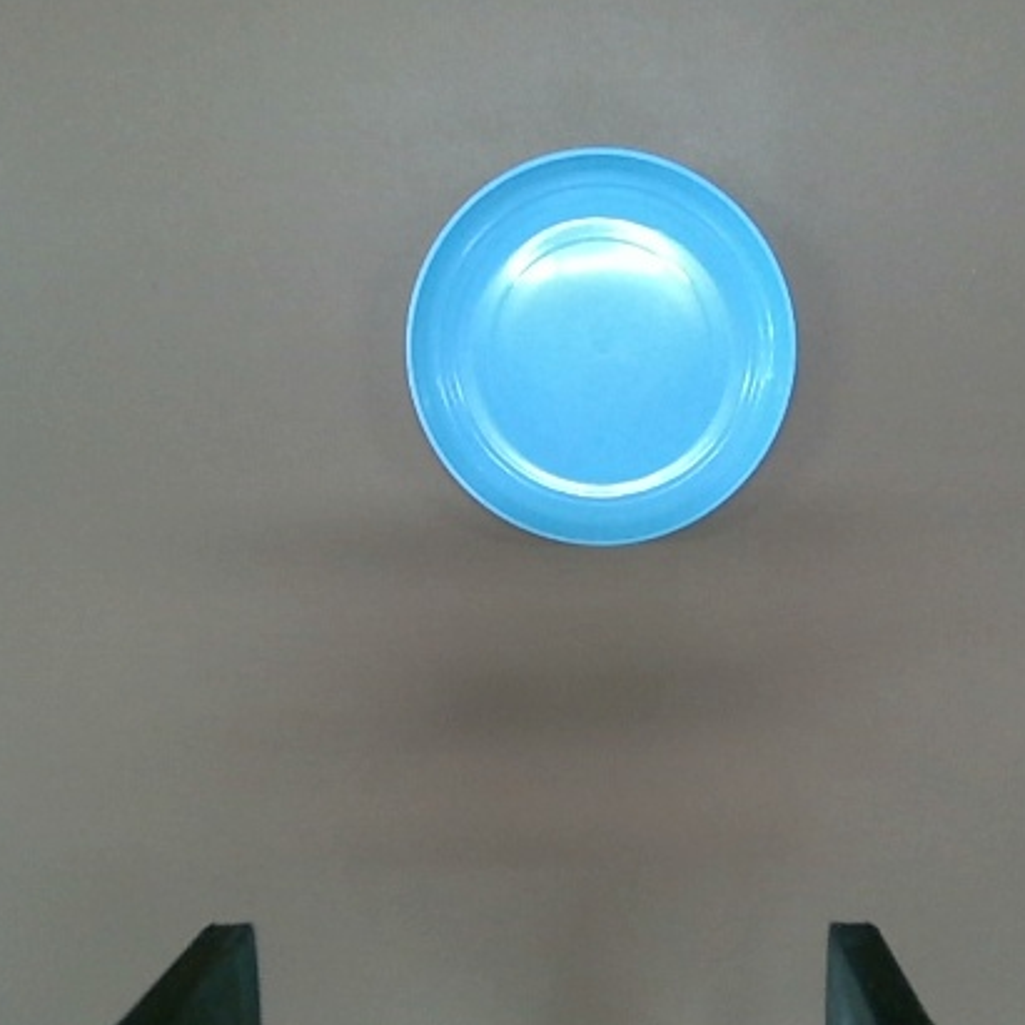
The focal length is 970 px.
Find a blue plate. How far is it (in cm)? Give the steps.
Location: (607, 342)
Opposite edges: (601, 150), (601, 544)
Apparent size = 544 - 150 = 394 px
Actual size: about 19.6 cm
Depth = focal length * actual size / apparent size = 970 * 19.6 / 394 = 48.3 cm
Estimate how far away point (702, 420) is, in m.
0.52
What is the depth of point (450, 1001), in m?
0.62
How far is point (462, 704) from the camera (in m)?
0.56
